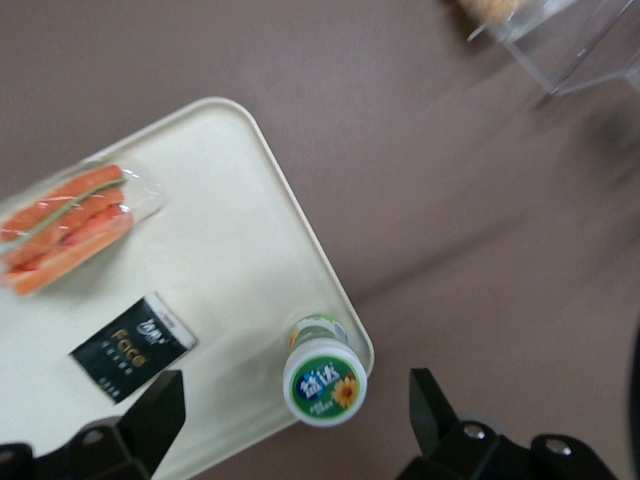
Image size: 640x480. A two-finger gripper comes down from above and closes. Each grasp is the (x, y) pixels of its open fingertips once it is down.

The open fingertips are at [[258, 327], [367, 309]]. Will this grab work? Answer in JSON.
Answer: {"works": false, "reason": "slips"}

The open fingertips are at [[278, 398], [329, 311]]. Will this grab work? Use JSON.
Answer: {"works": true}

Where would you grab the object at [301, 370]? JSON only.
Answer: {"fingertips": [[267, 375], [374, 356]]}

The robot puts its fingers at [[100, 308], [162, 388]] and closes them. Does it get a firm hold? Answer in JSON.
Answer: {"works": true}

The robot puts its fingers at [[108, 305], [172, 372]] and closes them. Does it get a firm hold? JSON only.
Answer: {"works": true}

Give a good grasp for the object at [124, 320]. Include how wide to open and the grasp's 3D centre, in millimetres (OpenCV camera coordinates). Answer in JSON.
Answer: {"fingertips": [[108, 307], [167, 375]], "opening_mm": 74, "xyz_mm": [-151, 82, 310]}

